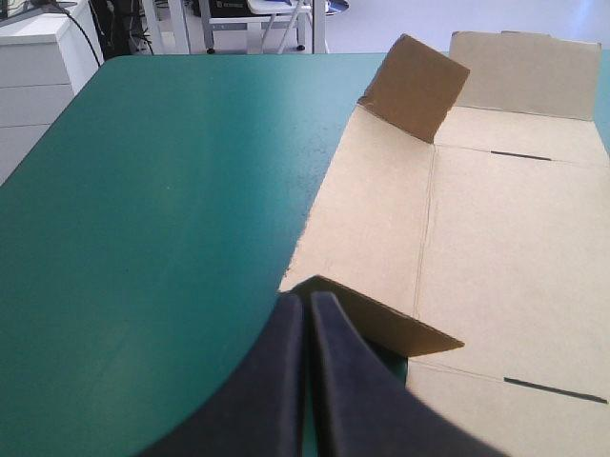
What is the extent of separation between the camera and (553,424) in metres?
0.285

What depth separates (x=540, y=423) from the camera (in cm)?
28.6

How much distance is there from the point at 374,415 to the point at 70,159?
518mm

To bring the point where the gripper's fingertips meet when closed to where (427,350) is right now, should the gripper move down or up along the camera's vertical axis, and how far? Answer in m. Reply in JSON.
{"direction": "down", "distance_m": 0.061}

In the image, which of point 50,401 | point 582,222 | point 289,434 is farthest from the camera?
point 582,222

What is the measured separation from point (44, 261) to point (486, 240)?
373mm

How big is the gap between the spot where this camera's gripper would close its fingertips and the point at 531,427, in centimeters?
23.5

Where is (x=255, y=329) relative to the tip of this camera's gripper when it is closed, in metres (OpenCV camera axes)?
(-0.034, 0.058, 0.219)

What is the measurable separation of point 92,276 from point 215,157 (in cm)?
19.0

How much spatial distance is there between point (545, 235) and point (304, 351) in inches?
14.94

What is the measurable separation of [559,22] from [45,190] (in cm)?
330.4

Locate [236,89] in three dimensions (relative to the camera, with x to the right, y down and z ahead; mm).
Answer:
(-89, -160, 646)

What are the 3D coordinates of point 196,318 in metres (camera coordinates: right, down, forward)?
(-0.077, 0.083, 0.347)

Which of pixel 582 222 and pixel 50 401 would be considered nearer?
pixel 50 401

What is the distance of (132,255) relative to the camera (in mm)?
397

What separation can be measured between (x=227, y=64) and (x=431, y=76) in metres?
0.405

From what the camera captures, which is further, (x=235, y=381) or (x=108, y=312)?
(x=108, y=312)

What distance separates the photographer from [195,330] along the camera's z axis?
1.110ft

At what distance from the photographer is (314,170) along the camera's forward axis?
0.495 metres

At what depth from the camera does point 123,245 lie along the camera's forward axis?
40.7 centimetres

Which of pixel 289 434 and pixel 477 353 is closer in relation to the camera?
pixel 289 434

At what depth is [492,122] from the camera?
57.2 centimetres

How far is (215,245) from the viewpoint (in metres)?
0.408

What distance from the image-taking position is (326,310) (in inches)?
4.10

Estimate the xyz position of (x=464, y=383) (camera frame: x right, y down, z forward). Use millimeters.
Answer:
(105, 115, 306)

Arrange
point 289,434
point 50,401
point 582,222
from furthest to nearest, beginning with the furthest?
point 582,222
point 50,401
point 289,434

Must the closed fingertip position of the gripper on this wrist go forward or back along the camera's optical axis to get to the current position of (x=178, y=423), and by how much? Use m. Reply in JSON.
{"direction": "forward", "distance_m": 0.168}
